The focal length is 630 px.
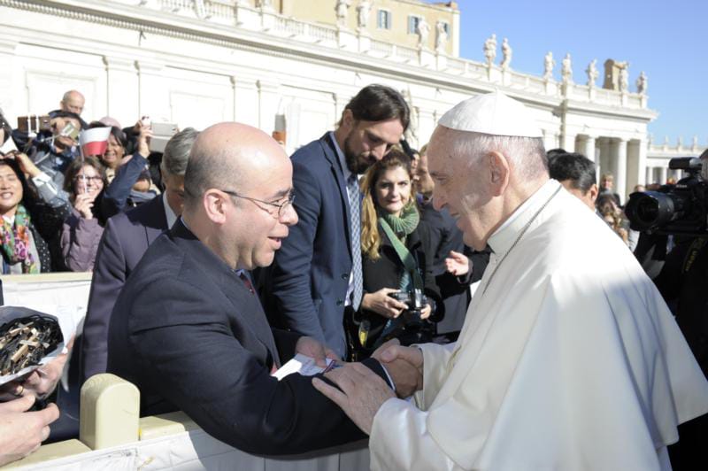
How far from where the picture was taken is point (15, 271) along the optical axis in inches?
183

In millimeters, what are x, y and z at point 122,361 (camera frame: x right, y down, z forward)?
(-700, 381, 1917)

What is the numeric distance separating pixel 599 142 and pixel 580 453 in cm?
5275

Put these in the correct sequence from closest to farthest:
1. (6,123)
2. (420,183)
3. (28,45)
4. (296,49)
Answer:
(6,123) → (420,183) → (28,45) → (296,49)

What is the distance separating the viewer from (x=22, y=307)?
212 cm

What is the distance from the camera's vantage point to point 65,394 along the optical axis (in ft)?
13.3

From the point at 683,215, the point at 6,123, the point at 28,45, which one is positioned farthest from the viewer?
the point at 28,45

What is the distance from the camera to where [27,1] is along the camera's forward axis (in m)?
20.8

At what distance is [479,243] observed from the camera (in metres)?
2.27

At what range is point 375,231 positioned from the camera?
14.4ft

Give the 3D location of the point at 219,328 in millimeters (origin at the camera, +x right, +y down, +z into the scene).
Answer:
(-397, 272, 1865)

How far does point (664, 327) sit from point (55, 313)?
264 cm

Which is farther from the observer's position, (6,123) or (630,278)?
(6,123)

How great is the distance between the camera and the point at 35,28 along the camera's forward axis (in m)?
21.1

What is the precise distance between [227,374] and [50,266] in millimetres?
3794

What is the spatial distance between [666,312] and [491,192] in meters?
0.75

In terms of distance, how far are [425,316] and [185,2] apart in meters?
24.3

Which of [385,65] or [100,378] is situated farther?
[385,65]

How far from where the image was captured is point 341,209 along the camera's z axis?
3.52m

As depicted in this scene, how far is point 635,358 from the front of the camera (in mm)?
1913

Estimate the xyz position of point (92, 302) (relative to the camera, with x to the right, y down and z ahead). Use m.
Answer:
(-1.32, 0.34, 3.20)

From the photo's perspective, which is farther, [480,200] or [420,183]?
[420,183]

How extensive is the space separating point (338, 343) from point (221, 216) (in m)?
1.65
